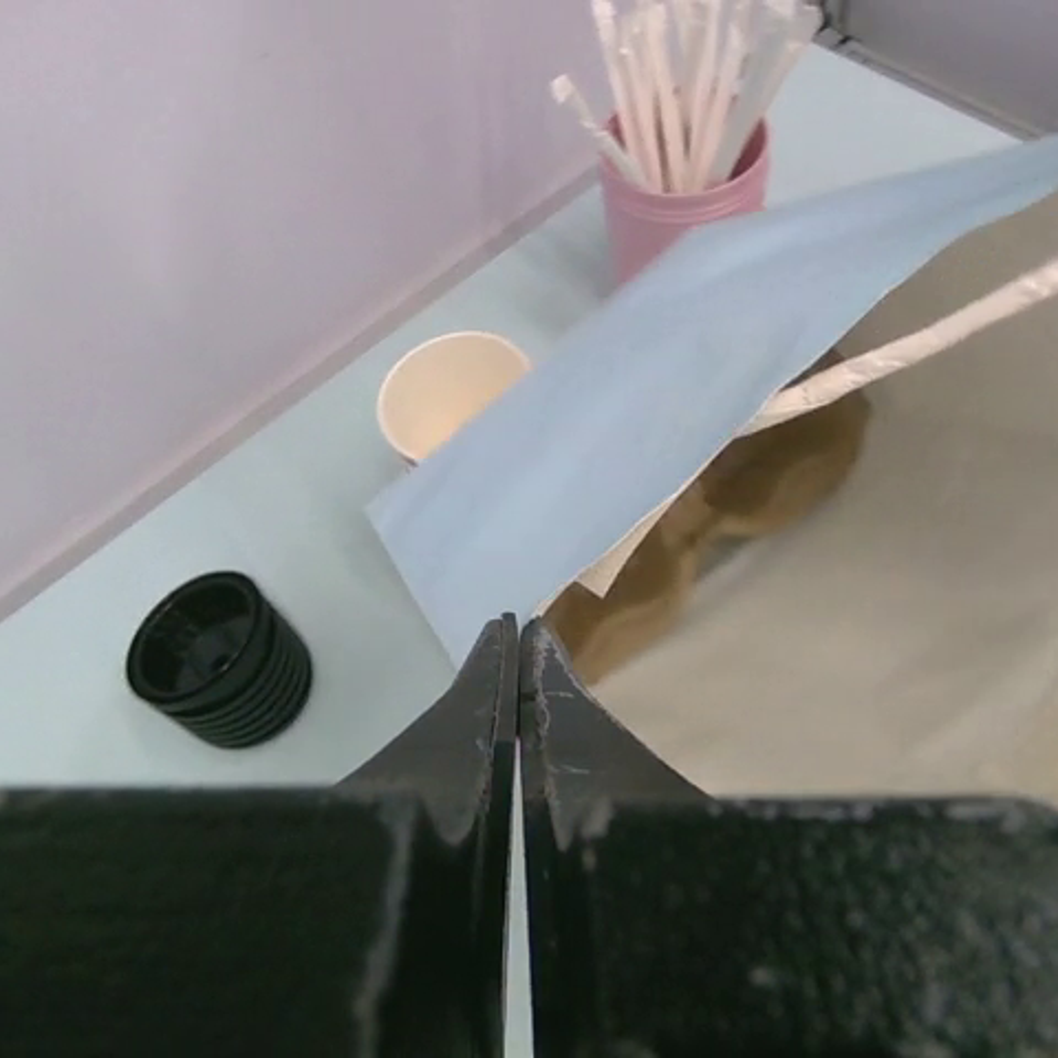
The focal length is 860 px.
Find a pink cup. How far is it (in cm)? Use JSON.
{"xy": [649, 221], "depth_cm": 53.2}
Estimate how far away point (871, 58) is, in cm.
80.3
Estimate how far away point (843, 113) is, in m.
0.740
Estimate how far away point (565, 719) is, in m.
0.098
